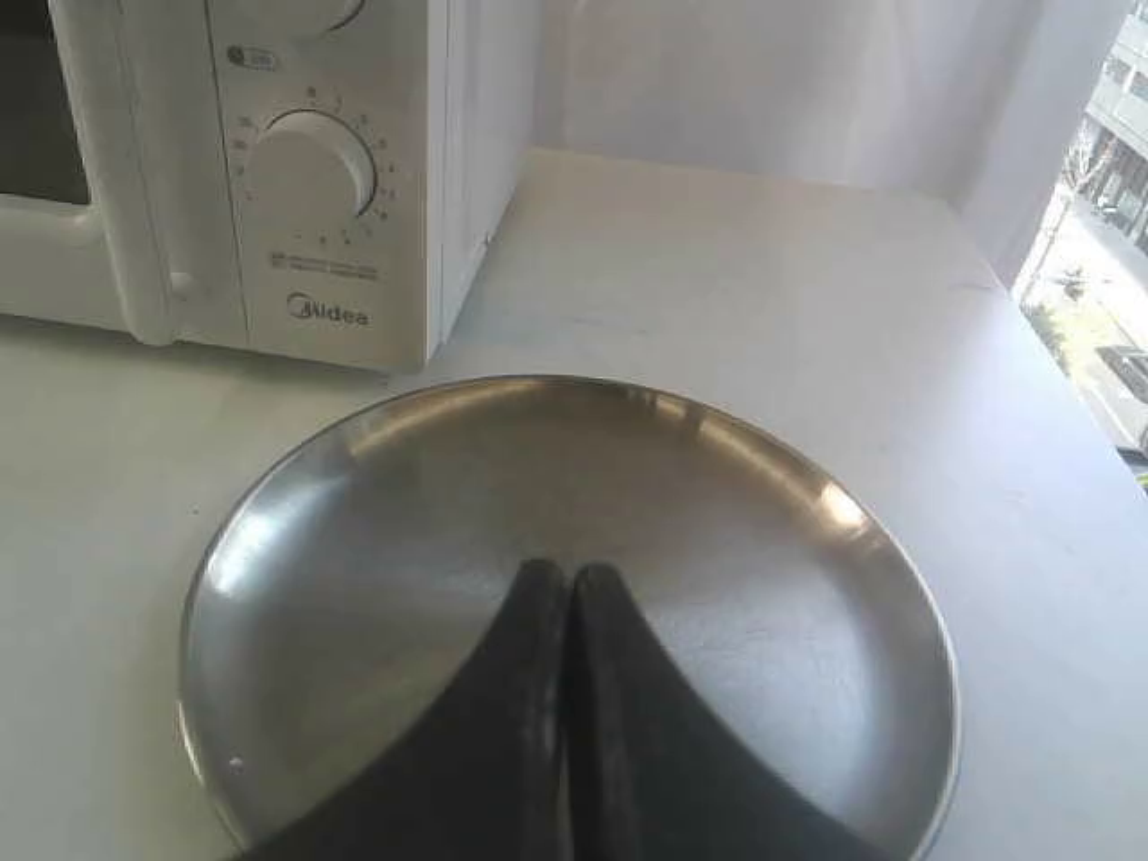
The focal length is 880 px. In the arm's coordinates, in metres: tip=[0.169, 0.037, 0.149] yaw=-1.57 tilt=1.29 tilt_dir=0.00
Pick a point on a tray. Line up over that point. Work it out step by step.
Tray: pixel (808, 540)
Going straight down, the gripper lands: below the picture
Offset right in the picture ≈ 0.101 m
Offset up in the picture ≈ 0.173 m
Picture right, in the arm's axes = (cos(yaw), sin(yaw)) = (cos(-1.57), sin(-1.57)) = (0.001, -1.000)
Picture up, in the arm's axes = (-sin(yaw), cos(yaw)) = (1.000, 0.001)
Move = offset right × picture right + offset up × picture up = 0.101 × (0.001, -1.000) + 0.173 × (1.000, 0.001) = (0.173, -0.101) m
Goal = tip + move = (0.169, 0.037) + (0.173, -0.101) = (0.342, -0.064) m
Distance to move = √(0.173² + (-0.101)²) = 0.200 m
Lined up already (within 0.02 m)? 0.200 ≥ 0.02, so no
